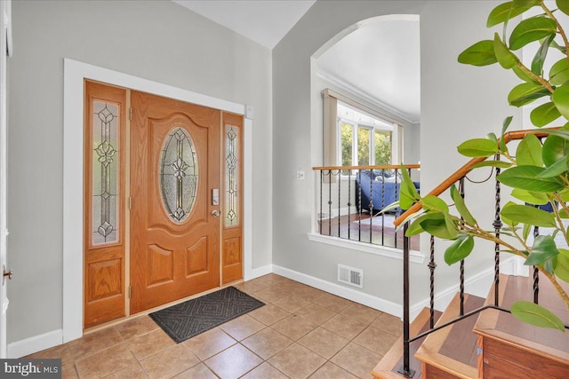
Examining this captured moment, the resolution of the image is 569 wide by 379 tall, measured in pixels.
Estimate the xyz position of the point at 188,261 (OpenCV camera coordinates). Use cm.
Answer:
(-101, 75, 282)

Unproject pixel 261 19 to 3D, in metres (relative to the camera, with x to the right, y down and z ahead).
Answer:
(-0.26, -1.97, 3.12)

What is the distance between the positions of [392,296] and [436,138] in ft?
4.89

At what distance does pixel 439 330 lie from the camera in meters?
1.53

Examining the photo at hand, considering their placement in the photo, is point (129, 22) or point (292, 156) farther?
point (292, 156)

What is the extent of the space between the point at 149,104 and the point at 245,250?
6.25ft

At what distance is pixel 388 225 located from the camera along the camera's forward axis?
15.4 ft

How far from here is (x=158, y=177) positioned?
2596 mm

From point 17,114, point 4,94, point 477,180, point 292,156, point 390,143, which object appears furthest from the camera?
point 390,143

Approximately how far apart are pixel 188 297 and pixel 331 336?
1.52 metres

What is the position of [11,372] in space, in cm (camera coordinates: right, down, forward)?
(-152, 102, 150)

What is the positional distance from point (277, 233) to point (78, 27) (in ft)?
9.22

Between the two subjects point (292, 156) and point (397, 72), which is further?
point (397, 72)

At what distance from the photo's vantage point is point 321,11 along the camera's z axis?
307 cm

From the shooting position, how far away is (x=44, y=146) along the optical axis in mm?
1981

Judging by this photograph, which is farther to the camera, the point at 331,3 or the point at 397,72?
the point at 397,72

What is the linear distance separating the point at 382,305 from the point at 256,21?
3360mm

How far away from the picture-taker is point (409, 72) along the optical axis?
4520 mm

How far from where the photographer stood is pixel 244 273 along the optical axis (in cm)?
330

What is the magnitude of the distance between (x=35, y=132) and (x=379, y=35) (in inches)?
148

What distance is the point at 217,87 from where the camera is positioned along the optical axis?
301 centimetres

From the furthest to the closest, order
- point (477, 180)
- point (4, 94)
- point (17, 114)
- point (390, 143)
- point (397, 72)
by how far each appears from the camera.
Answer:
1. point (390, 143)
2. point (397, 72)
3. point (477, 180)
4. point (17, 114)
5. point (4, 94)

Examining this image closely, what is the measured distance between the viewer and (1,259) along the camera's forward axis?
3.82ft
